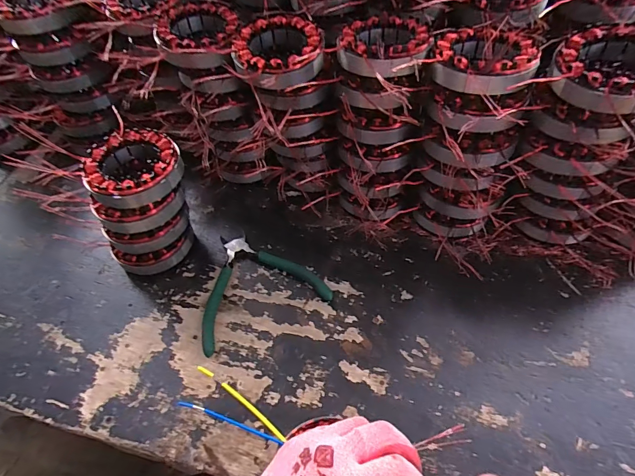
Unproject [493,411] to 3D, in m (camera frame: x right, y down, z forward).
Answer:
(0.149, 0.148, 0.312)

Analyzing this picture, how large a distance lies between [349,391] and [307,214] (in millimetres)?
219

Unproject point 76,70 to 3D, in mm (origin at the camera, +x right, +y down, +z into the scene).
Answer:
(-297, -207, 456)

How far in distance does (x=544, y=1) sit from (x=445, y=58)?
159 mm

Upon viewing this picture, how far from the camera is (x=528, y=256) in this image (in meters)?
0.40

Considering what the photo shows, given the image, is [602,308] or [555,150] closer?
[555,150]

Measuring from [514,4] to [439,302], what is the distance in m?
0.30

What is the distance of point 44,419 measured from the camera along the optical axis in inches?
12.93

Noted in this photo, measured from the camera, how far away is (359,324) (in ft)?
1.21

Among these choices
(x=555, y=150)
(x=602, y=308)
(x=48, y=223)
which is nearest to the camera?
(x=555, y=150)

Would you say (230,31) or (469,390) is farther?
(230,31)

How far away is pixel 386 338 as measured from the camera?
358mm

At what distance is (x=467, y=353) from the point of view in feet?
1.13

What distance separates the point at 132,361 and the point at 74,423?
0.07 meters

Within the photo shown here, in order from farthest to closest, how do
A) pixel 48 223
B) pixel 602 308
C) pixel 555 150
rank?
pixel 48 223 → pixel 602 308 → pixel 555 150

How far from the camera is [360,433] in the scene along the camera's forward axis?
0.783 ft

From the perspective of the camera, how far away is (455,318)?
1.200ft

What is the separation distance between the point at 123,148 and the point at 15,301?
21.2cm

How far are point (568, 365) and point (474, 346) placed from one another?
0.08 m

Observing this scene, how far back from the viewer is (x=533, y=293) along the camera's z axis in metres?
0.38

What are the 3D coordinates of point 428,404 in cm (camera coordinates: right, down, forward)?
(9.6, 14.5, 31.9)

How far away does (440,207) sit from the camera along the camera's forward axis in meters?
0.39

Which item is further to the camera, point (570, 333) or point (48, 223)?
point (48, 223)
